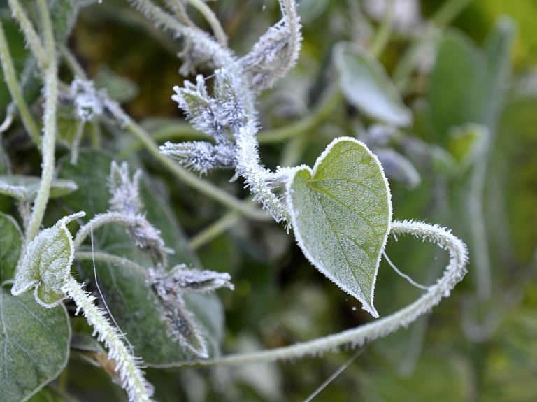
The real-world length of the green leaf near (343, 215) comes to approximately 1.5 inches.
